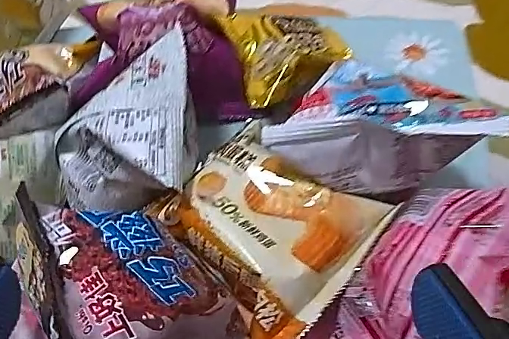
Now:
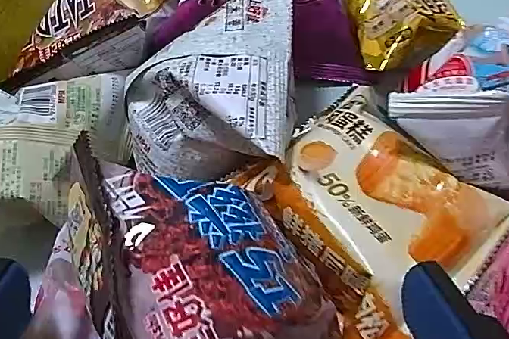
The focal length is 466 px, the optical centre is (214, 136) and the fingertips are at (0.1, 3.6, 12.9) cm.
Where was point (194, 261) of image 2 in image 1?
[108, 269]
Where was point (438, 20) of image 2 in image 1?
[314, 57]
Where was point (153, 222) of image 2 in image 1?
[78, 244]
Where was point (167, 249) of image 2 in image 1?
[89, 263]
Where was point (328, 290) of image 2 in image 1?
[234, 292]
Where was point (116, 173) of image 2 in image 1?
[49, 212]
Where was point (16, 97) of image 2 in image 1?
out of view
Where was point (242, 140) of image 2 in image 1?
[147, 177]
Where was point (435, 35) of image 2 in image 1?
[315, 68]
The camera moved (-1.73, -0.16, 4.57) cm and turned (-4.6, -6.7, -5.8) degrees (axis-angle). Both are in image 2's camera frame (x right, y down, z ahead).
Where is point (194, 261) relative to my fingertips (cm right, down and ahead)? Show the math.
In image 1: (108, 269)
Lens distortion: too large to triangulate
Estimated depth ≈ 12.1 cm
Right of the camera = (x - centre x) * depth / focal length = (194 - 214) * 12.1 / 466 = -0.5 cm
Down from the camera = (y - centre y) * depth / focal length = (261 - 136) * 12.1 / 466 = 3.2 cm
From the fingertips = (right, down, depth) - fingertips = (-0.5, 3.2, 12.1) - (0.1, 3.6, 12.9) = (-0.6, -0.4, -0.8) cm
Would closing now pinch that exact spot? yes
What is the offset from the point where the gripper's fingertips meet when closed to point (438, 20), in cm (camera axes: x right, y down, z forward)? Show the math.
In image 1: (314, 57)
Lens distortion: too large to triangulate
Estimated depth ≈ 21.5 cm
Right of the camera ≈ 11.5 cm
Down from the camera ≈ -6.0 cm
From the fingertips = (right, down, depth) - fingertips = (11.5, -6.0, 21.5) - (0.1, 3.6, 12.9) = (11.4, -9.6, 8.6) cm
Would closing now pinch that exact spot? no
